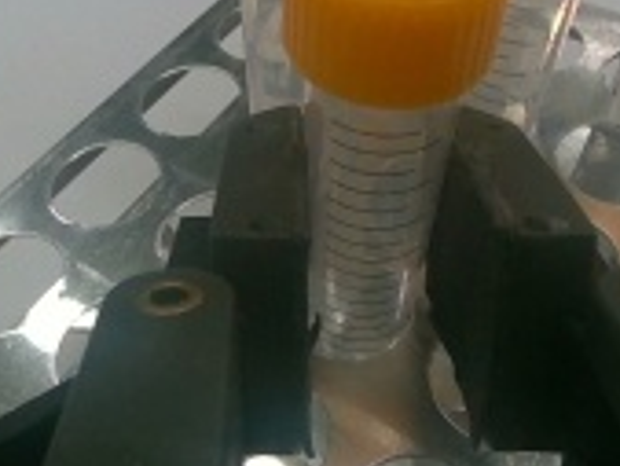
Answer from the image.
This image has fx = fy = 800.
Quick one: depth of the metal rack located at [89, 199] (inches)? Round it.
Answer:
Approximately 5 inches.
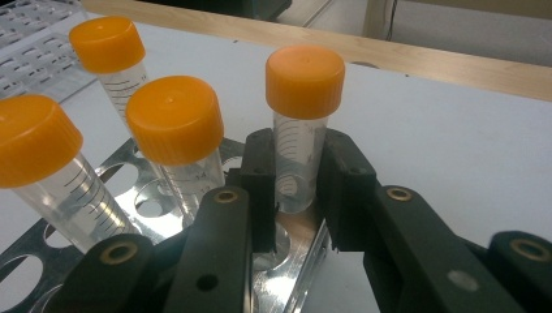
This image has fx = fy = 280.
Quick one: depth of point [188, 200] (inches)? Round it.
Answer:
Approximately 3 inches.
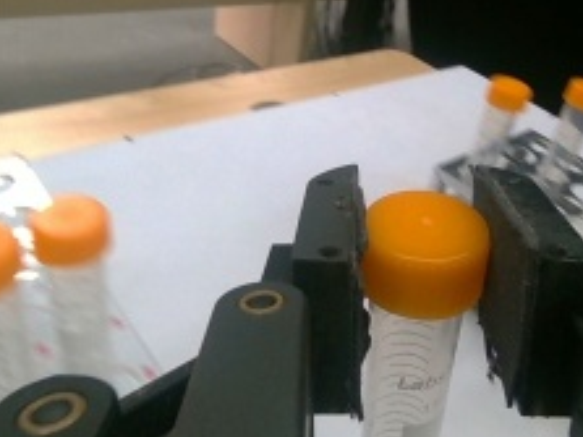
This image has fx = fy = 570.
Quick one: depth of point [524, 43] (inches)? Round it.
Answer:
Approximately 48 inches.
